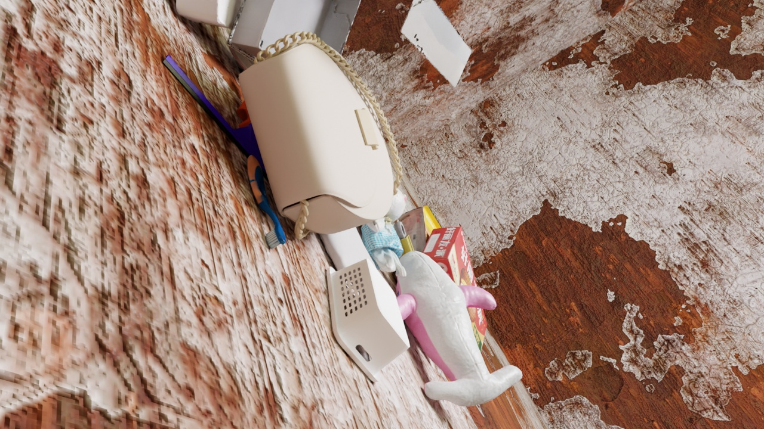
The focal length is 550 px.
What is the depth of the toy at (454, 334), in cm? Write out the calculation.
Endpoints: (421, 252), (468, 406)
Real size: about 24.4 cm
Size in the image = sqrt((468 - 421)^2 + (406 - 252)^2) = 161 px
Distance = focal length * real size / size in the image = 550 * 24.4 / 161 = 83.4 cm
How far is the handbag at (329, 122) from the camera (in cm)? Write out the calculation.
Endpoints: (294, 33), (351, 228)
Real size: about 23.2 cm
Size in the image = sqrt((351 - 294)^2 + (228 - 33)^2) = 203 px
Distance = focal length * real size / size in the image = 550 * 23.2 / 203 = 62.9 cm
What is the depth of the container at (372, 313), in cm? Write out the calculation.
Endpoints: (341, 269), (376, 381)
Real size: about 12.6 cm
Size in the image = sqrt((376 - 341)^2 + (381 - 269)^2) = 117 px
Distance = focal length * real size / size in the image = 550 * 12.6 / 117 = 59.2 cm
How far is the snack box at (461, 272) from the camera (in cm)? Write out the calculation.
Endpoints: (447, 227), (479, 348)
Real size: about 23.4 cm
Size in the image = sqrt((479 - 447)^2 + (348 - 227)^2) = 125 px
Distance = focal length * real size / size in the image = 550 * 23.4 / 125 = 103.0 cm
